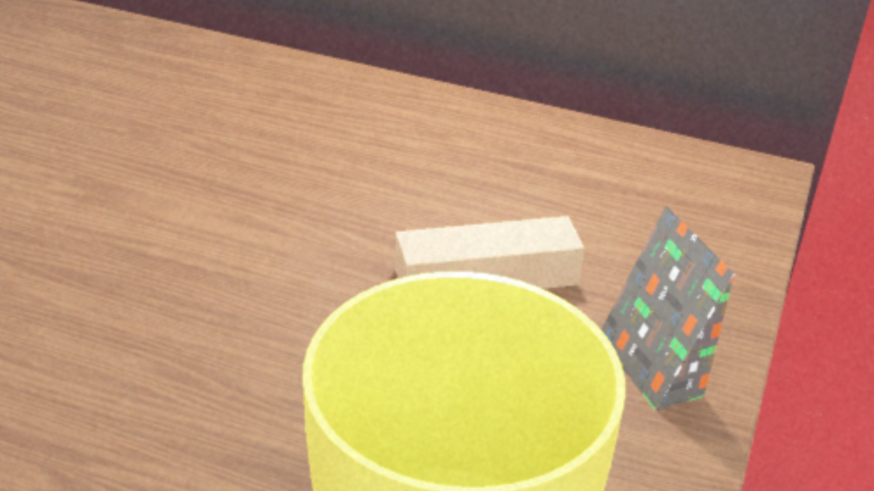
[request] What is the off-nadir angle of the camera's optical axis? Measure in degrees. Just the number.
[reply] 53
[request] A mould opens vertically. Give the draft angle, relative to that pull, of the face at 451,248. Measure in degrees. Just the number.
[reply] 90
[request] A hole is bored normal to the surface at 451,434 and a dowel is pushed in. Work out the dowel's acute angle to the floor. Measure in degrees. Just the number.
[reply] 12
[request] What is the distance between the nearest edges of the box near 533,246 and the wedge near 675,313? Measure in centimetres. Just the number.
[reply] 6
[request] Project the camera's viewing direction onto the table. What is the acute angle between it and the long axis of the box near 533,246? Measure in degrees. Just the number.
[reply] 76
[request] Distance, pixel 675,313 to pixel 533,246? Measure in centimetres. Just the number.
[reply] 15
